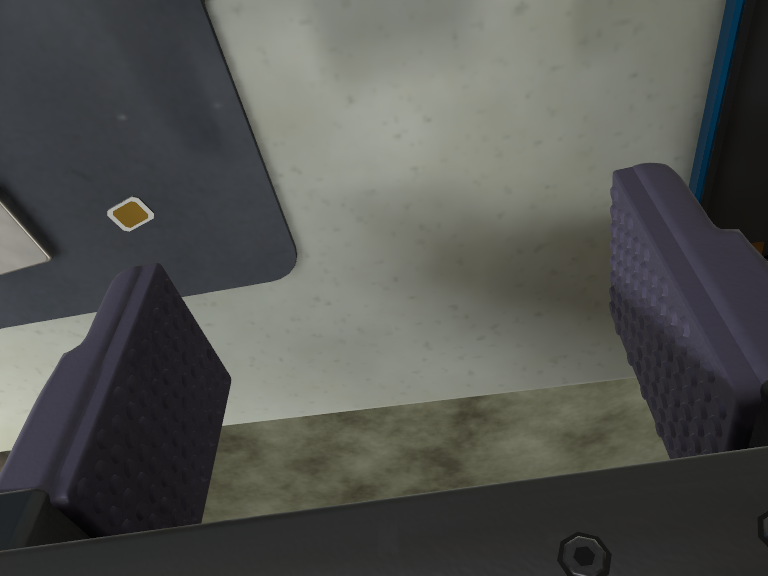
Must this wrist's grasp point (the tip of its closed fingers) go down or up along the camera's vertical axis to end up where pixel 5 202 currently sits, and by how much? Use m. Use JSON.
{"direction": "up", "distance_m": 0.025}

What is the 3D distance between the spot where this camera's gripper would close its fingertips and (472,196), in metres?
0.067

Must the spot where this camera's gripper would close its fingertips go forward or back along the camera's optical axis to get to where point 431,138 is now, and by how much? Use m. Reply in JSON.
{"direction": "forward", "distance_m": 0.043}

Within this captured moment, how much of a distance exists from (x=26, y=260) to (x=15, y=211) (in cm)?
1.7

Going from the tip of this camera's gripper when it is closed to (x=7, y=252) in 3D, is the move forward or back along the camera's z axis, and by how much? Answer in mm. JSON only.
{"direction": "forward", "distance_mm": 59}

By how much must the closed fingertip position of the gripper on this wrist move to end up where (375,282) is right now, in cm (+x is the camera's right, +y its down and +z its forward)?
(-0.5, -0.2, 7.9)

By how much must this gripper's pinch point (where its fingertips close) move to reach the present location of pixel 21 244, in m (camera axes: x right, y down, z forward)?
(-0.112, -0.013, 0.057)

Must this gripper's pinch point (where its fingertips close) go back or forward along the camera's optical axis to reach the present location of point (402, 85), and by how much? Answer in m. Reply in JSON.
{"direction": "forward", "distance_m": 0.032}

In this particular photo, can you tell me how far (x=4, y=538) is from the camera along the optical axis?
0.267ft

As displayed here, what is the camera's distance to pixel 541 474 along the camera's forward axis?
5.644 feet

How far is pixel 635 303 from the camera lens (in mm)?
112

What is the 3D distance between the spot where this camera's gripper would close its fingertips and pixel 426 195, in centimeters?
6.3

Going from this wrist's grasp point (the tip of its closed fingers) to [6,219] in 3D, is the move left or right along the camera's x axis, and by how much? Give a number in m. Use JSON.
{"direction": "left", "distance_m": 0.113}

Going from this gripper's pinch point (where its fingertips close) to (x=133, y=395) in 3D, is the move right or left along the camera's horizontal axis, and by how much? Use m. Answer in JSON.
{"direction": "left", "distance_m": 0.046}

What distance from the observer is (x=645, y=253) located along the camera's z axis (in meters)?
0.099

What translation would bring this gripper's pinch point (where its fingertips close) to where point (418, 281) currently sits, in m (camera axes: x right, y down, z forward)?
(0.009, -0.002, 0.079)

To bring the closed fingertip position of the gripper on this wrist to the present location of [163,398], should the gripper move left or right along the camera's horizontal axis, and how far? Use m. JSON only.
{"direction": "left", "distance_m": 0.044}

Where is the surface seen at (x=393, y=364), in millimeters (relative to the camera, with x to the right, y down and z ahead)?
(4, 29, 239)

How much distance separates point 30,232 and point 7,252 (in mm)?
12
